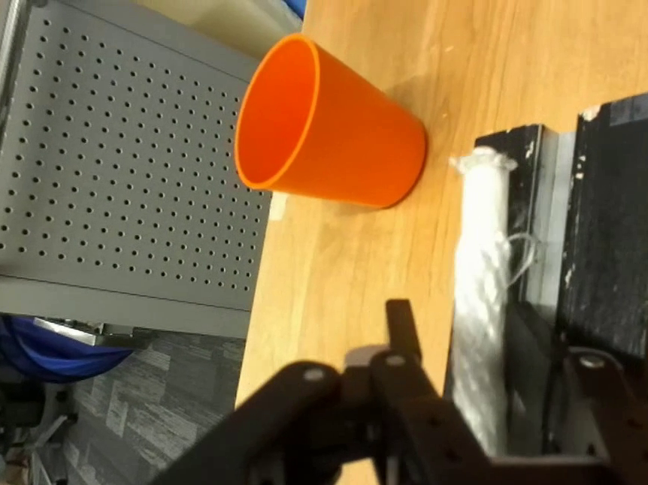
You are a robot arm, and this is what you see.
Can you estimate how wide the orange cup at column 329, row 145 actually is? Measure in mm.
Probably around 66 millimeters.
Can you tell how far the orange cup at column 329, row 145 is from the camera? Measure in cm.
The camera is 25.7 centimeters from the orange cup at column 329, row 145.
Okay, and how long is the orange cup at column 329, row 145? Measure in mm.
My estimate is 102 millimeters.
